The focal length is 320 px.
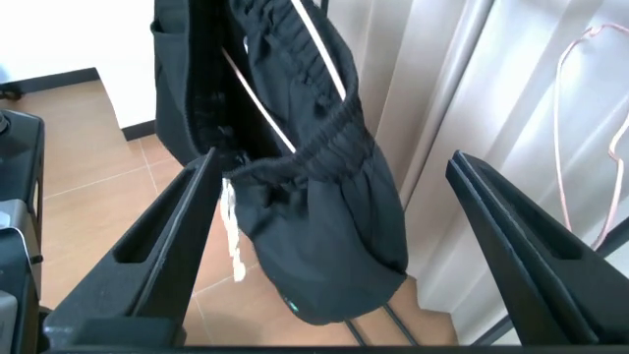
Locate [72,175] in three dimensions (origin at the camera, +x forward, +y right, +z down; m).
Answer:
(1.523, -1.174, -0.013)

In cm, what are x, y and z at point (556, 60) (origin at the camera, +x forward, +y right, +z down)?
(60.5, 47.7, -23.0)

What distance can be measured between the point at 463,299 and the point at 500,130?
667 millimetres

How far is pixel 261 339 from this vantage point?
1124 millimetres

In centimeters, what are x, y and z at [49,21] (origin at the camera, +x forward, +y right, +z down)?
(180.1, -152.4, -91.1)

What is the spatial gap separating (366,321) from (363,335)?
0.06 m

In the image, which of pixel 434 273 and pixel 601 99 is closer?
pixel 601 99

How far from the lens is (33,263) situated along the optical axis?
0.41 meters

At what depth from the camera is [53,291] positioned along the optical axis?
113.9cm

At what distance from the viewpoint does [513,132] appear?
73.2cm

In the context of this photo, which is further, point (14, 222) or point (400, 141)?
point (400, 141)

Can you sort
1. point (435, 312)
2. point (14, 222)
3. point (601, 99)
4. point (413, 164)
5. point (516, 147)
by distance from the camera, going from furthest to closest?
1. point (435, 312)
2. point (413, 164)
3. point (516, 147)
4. point (601, 99)
5. point (14, 222)

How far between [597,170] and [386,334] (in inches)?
33.97

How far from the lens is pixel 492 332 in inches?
25.11

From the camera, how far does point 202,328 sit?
3.732 feet

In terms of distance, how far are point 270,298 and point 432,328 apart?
63.5cm

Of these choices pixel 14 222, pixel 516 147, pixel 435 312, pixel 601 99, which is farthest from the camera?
pixel 435 312

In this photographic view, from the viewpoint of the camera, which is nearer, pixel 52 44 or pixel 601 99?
pixel 601 99

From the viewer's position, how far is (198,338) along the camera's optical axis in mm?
1103

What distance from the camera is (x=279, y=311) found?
3.976 ft

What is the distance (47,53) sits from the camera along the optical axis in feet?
6.19

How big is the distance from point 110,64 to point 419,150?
145.6 cm

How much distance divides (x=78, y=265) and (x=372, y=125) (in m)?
1.25
